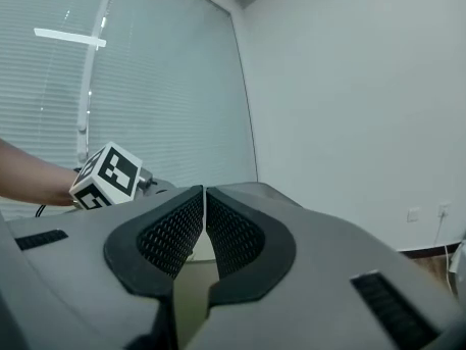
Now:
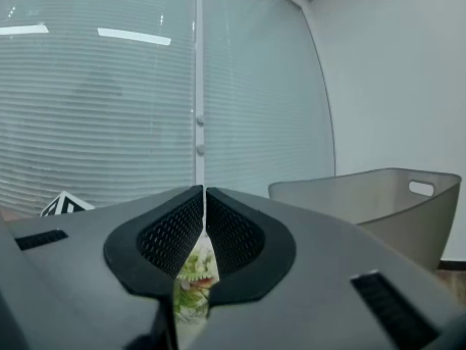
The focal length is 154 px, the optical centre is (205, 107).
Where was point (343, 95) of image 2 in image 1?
[265, 99]
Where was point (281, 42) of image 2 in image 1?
[196, 47]
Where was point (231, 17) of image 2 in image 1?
[139, 24]
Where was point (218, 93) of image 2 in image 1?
[109, 100]
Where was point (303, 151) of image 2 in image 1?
[212, 155]
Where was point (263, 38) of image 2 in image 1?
[173, 44]
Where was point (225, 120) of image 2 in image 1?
[115, 127]
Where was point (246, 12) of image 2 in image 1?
[158, 18]
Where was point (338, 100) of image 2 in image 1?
[260, 104]
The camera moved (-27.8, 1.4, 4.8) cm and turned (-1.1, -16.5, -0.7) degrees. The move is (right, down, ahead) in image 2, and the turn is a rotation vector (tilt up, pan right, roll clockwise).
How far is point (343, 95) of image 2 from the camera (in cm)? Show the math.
Same point in image 1: (265, 99)
Lens distortion: too large to triangulate
Depth by eye: about 101.7 cm
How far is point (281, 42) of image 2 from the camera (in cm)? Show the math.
Same point in image 1: (196, 47)
Lens distortion: too large to triangulate
Depth by eye: about 92.0 cm
